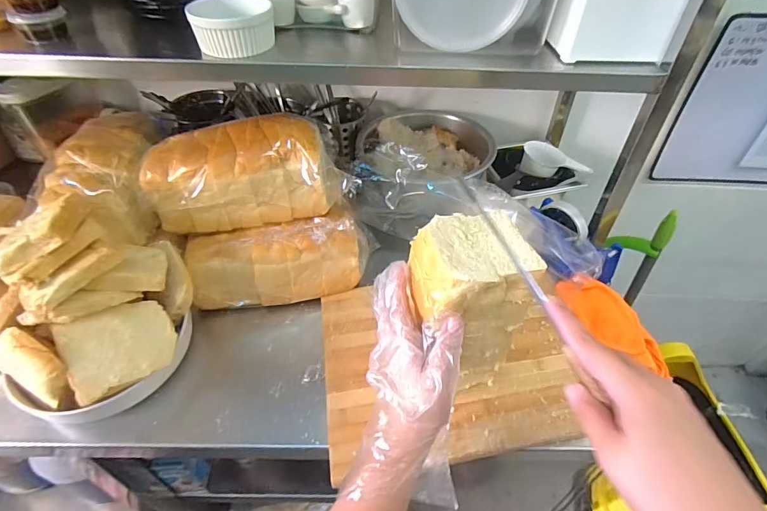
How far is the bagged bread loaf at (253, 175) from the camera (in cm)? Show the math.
Edges: (141, 189), (330, 156)
Actual size ≈ 26.4 cm
Size in pixels = √((330 - 141)² + (189 - 156)²) = 192 px
Focal length ≈ 420 px
Distance = focal length · actual size / size in pixels = 420 · 26.4 / 192 = 57.8 cm
